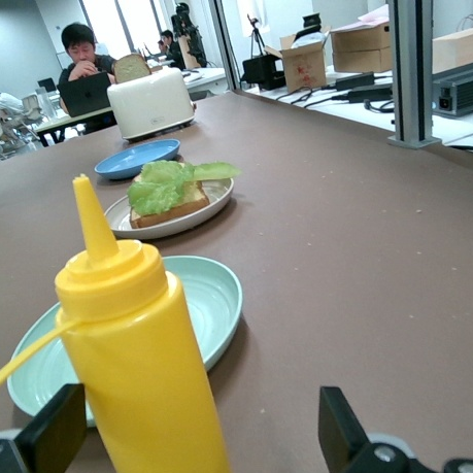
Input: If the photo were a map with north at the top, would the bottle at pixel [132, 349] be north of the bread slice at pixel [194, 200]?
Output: no
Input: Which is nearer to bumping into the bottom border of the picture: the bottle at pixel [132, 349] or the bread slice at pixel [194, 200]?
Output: the bottle
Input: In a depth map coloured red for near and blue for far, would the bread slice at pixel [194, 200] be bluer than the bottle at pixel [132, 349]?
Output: yes
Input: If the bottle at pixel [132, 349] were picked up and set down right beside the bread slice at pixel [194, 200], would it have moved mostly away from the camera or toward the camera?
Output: away from the camera
